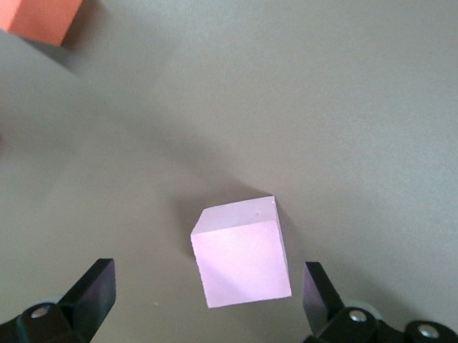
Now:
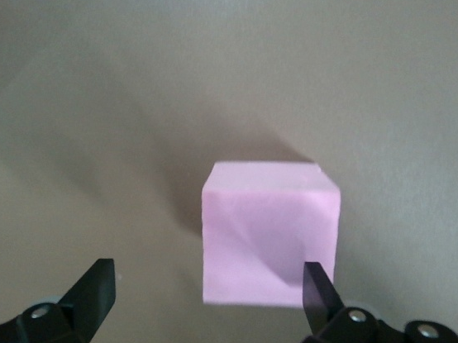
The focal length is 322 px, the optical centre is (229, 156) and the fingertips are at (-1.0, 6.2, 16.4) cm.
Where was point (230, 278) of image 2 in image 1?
[222, 290]
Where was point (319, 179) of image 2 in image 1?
[268, 210]
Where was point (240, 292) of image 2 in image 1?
[230, 298]
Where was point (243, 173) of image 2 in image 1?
[220, 215]
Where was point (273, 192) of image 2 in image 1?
[234, 227]
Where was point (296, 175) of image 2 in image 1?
[254, 210]
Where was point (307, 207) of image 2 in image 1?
[258, 233]
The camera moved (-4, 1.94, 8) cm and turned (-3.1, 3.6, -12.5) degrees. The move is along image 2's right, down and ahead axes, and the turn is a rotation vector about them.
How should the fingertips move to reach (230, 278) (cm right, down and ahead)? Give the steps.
Same point in image 1: (222, 290)
Lens distortion: small
Corrected for the turn = (222, 290) rotated by (3.1, -3.6, 12.5) degrees = (176, 264)
Shift in x = 176 − 230 = -54 px
Pixels from centre = 176 − 229 = -53 px
Depth = (focal length × move right − pixels from centre × move ahead) / shift = (322 × (-4) − (-53) × 8) / (-54) = (-1288 − (-424)) / (-54) = -864 / (-54) = 16.0 cm
Right of the camera = (x − centre x) × depth / focal length = (230 − 229) × 16.0 / 322 = 0.0 cm
Down from the camera = (y − centre y) × depth / focal length = (278 − 156) × 16.0 / 322 = 6.1 cm
Offset = (right, down, depth) − fingertips = (0.0, 6.1, 16.0) − (-1.0, 6.2, 16.4) = (1.0, -0.1, -0.4) cm
Is that point where the fingertips would close? yes
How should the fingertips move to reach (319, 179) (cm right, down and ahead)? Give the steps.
Same point in image 1: (268, 210)
Lens distortion: small
Corrected for the turn = (268, 210) rotated by (3.1, -3.6, 12.5) degrees = (237, 197)
Shift in x = 237 − 319 = -82 px
Pixels from centre = 237 − 229 = 8 px
Depth = (focal length × move right − pixels from centre × move ahead) / shift = (322 × (-4) − 8 × 8) / (-82) = (-1288 − 64) / (-82) = -1352 / (-82) = 16.5 cm
Right of the camera = (x − centre x) × depth / focal length = (319 − 229) × 16.5 / 322 = 4.6 cm
Down from the camera = (y − centre y) × depth / focal length = (179 − 156) × 16.5 / 322 = 1.2 cm
Offset = (right, down, depth) − fingertips = (4.6, 1.2, 16.5) − (-1.0, 6.2, 16.4) = (5.6, -5.0, 0.1) cm
Is that point where the fingertips would close? no
